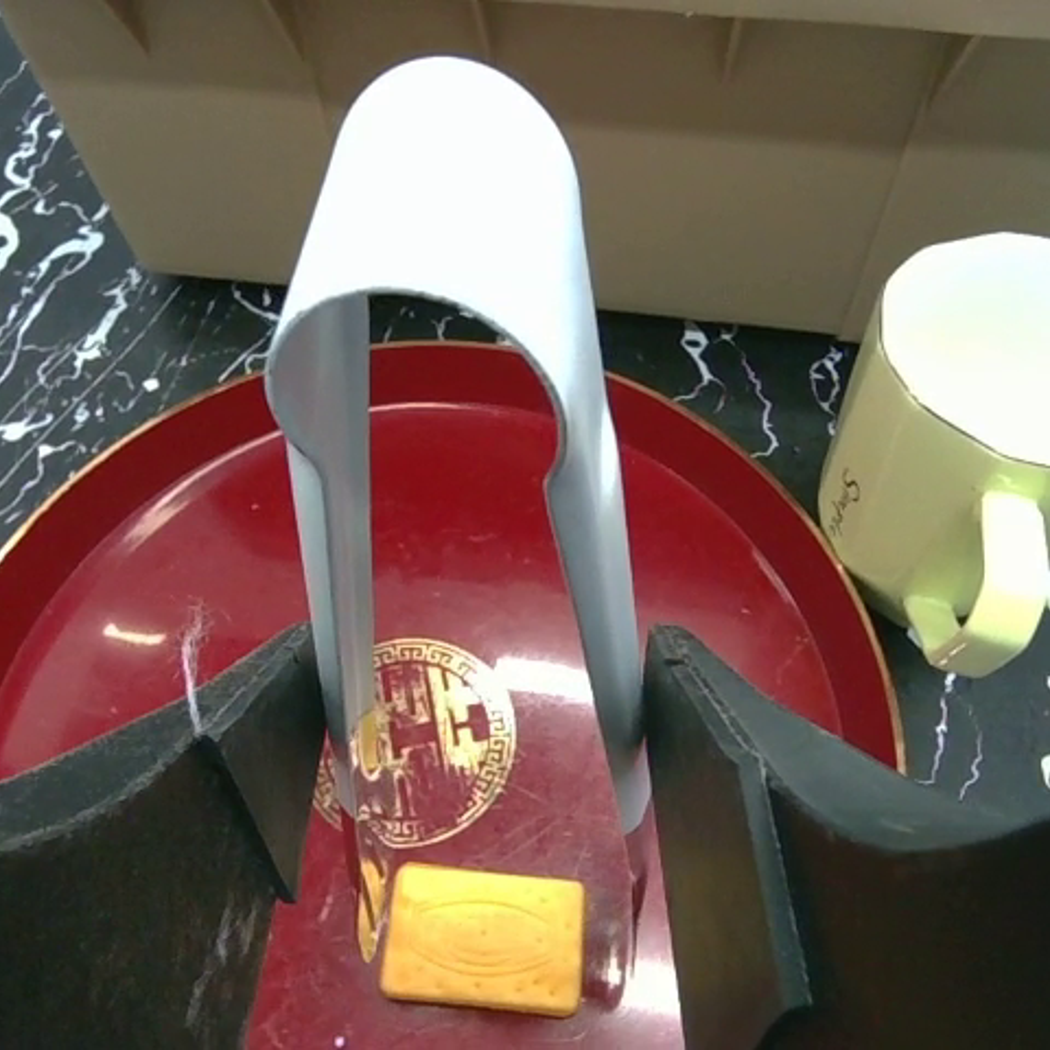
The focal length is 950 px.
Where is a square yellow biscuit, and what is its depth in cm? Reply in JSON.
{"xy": [480, 924], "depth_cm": 26.6}
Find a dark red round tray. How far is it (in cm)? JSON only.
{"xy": [158, 541], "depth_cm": 34.9}
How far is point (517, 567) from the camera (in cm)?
33.9
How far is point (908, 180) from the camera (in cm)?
31.4
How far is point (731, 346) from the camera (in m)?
0.40
